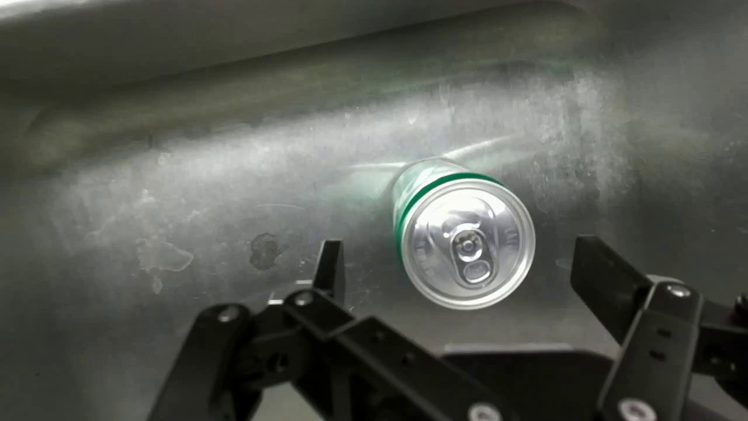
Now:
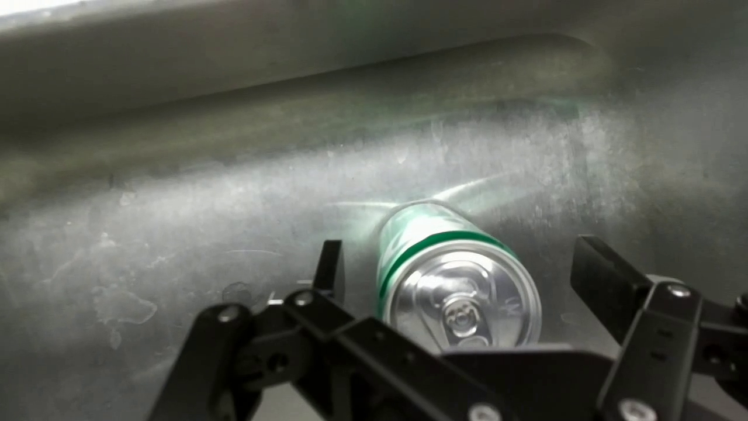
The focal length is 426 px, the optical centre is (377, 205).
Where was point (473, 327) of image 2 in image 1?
[478, 253]
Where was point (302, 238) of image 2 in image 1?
[323, 193]
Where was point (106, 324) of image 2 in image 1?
[148, 272]
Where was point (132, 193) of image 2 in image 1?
[169, 153]
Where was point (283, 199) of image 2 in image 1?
[305, 157]
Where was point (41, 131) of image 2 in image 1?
[88, 97]
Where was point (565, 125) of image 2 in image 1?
[562, 86]
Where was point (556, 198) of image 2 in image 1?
[552, 154]
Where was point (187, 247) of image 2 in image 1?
[220, 202]
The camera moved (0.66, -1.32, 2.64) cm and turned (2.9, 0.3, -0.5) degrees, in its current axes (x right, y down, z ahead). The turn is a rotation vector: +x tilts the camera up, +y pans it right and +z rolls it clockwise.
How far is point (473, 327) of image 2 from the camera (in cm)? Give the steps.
Same point in image 1: (478, 253)
Lens distortion: small
Without the rotation = (478, 253) rotated by (-2.9, -0.3, 0.5) degrees = (476, 276)
Shift in y = 276 − 327 = -51 px
Pixels from centre = 276 − 205 = 71 px
Depth = (focal length × move down − pixels from centre × move ahead) ÷ shift = (426 × (-1.32) − 71 × 2.64) ÷ (-51) = (-562.32 − 187.44) ÷ (-51) = -749.76 ÷ (-51) = 14.7 cm
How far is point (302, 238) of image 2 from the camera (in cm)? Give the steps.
Same point in image 1: (323, 193)
Lens distortion: small
Without the rotation = (323, 193) rotated by (-2.9, -0.3, 0.5) degrees = (321, 214)
Shift in y = 214 − 238 = -24 px
Pixels from centre = 214 − 205 = 9 px
Depth = (focal length × move down − pixels from centre × move ahead) ÷ shift = (426 × (-1.32) − 9 × 2.64) ÷ (-24) = (-562.32 − 23.76) ÷ (-24) = -586.08 ÷ (-24) = 24.4 cm
